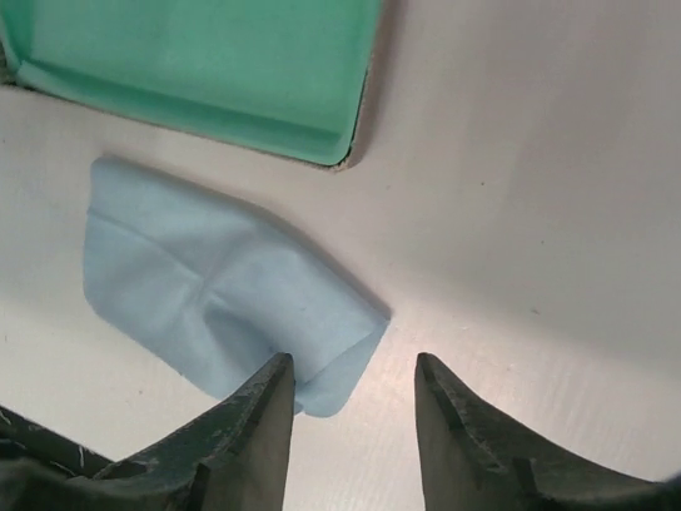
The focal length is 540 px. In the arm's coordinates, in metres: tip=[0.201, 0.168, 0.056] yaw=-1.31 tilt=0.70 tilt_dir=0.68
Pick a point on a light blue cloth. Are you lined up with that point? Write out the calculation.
Light blue cloth: pixel (205, 284)
Going straight down, the gripper lands at: (401, 312)
Gap right in the image ≈ -0.076 m
Gap up in the image ≈ 0.008 m
Image right, in the arm's axes = (cos(yaw), sin(yaw)) = (cos(-1.31), sin(-1.31)) = (0.258, -0.966)
Image up, in the arm's axes = (-sin(yaw), cos(yaw)) = (0.966, 0.258)
Move = gap right × image right + gap up × image up = -0.076 × (0.258, -0.966) + 0.008 × (0.966, 0.258) = (-0.012, 0.075) m
New position = tip + move = (0.201, 0.168) + (-0.012, 0.075) = (0.189, 0.243) m
Length of the move = √((-0.012)² + 0.075²) = 0.076 m
Lined up (within 0.02 m)? 0.076 ≥ 0.02, so no
